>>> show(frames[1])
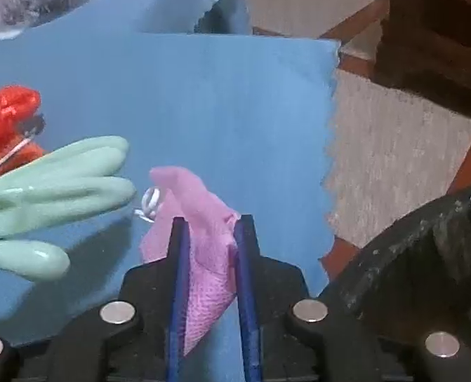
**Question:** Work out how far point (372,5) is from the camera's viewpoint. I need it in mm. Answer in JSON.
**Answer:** {"estimate_mm": 1799}

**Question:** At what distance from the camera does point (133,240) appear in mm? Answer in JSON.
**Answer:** {"estimate_mm": 297}

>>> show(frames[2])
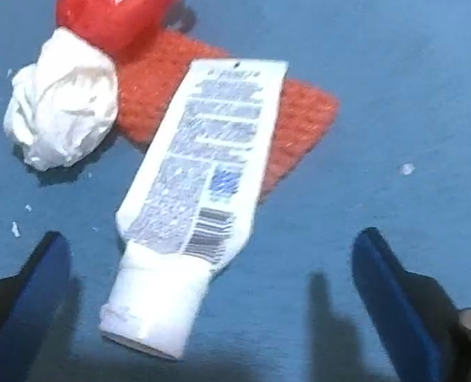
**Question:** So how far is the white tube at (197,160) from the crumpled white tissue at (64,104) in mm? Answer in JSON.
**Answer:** {"estimate_mm": 57}

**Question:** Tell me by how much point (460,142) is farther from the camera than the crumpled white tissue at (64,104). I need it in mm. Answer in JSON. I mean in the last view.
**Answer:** {"estimate_mm": 28}

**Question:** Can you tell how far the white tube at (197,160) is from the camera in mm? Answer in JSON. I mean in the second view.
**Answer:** {"estimate_mm": 164}

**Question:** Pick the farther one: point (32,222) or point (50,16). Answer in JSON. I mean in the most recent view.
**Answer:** {"estimate": "point (50,16)"}

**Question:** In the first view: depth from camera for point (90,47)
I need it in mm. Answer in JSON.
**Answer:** {"estimate_mm": 519}

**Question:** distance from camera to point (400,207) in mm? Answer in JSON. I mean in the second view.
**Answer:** {"estimate_mm": 166}

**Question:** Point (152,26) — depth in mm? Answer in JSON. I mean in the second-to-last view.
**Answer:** {"estimate_mm": 648}

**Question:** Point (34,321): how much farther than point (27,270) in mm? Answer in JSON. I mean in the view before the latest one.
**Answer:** {"estimate_mm": 102}

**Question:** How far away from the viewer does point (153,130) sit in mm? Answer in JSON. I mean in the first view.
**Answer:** {"estimate_mm": 386}

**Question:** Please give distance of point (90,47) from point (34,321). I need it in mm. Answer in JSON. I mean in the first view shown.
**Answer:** {"estimate_mm": 387}

